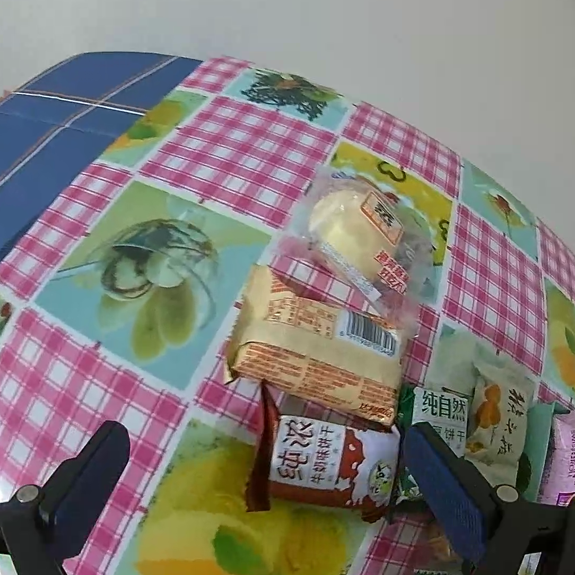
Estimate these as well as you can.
sensor-to-blue cloth at (37, 135) distance:
9 inches
true width of the yellow bread packet at (329, 355):
2 inches
sensor-to-red biscuit packet at (306, 461) distance:
5 inches
